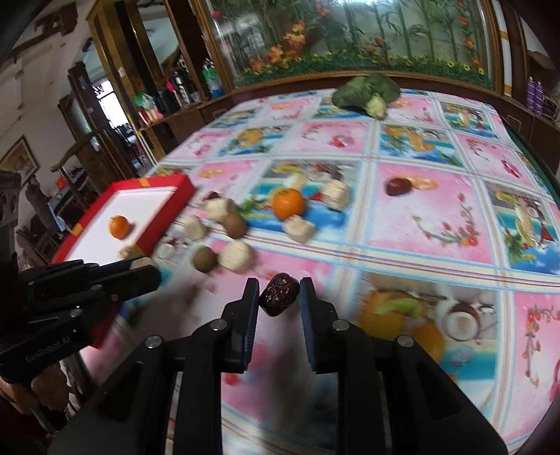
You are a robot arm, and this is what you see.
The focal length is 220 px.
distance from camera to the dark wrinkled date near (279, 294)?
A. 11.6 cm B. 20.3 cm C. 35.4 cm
A.
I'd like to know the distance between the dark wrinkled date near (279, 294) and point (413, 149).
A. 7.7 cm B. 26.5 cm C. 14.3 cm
B.
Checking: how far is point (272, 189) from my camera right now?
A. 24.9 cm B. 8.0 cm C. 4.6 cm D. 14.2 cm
A.
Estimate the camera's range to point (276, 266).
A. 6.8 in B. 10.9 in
A.
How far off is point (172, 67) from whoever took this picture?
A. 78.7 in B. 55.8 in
B.
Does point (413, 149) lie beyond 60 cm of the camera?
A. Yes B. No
B.
